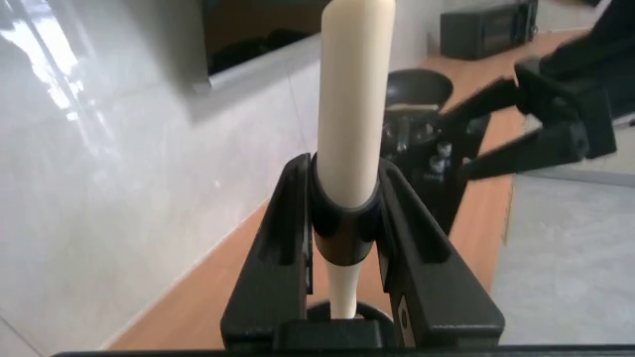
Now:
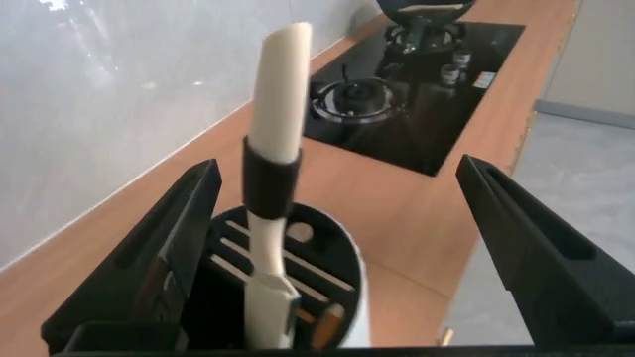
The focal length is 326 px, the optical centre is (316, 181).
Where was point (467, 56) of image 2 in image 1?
[449, 146]
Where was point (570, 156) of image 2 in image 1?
[556, 213]
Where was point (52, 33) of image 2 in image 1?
[128, 170]
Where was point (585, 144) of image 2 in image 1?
[567, 201]
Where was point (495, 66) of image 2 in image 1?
[474, 153]
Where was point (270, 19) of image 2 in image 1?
[283, 130]
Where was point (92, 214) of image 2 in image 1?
[145, 315]
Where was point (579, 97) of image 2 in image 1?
hidden
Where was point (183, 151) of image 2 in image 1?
[217, 249]
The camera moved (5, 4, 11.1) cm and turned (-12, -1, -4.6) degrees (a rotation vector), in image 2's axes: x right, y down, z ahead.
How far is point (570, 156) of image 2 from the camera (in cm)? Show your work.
In image 1: (556, 213)
Lens distortion: small
Corrected for the turn = (556, 213) rotated by (12, 1, 4.6) degrees = (563, 164)
Shift in y = 164 − 156 = 8 px, too small to triangulate
Depth ≈ 157.2 cm
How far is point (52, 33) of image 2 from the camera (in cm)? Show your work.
In image 1: (128, 170)
Lens distortion: small
Corrected for the turn = (128, 170) rotated by (12, 1, 4.6) degrees = (134, 85)
Shift in x = 134 − 52 = 82 px
Pixels from centre = 134 − 316 = -182 px
Depth = (focal length × move right − pixels from centre × move ahead) / shift = (326 × 5 − (-182) × 11.1) / 82 = (1630 − (-2020.2)) / 82 = 3650.2 / 82 = 44.5 cm
